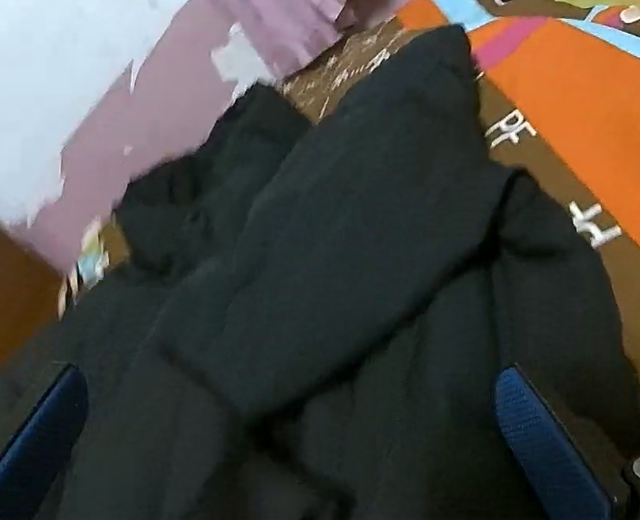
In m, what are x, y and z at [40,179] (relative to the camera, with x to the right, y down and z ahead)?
(-0.823, -0.229, 1.256)

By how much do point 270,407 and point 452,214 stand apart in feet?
0.330

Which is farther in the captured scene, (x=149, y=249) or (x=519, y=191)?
(x=149, y=249)

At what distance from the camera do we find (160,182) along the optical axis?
0.488 metres

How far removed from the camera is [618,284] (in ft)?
0.467

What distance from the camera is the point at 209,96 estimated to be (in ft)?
3.662

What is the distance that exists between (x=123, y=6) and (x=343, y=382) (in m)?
1.152

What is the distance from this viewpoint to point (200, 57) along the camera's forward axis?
1065 mm

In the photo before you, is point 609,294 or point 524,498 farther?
point 609,294

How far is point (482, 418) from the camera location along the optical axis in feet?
0.425

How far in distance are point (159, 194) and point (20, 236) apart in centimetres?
119.5

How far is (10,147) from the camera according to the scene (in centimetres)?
119.8

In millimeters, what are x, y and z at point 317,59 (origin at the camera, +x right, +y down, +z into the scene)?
(-2, -435, 1000)

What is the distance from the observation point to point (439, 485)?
11.8 centimetres

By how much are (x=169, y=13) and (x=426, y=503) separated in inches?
45.68

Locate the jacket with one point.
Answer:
(363, 279)

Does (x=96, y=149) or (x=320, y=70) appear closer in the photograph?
(x=320, y=70)

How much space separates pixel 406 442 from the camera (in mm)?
135
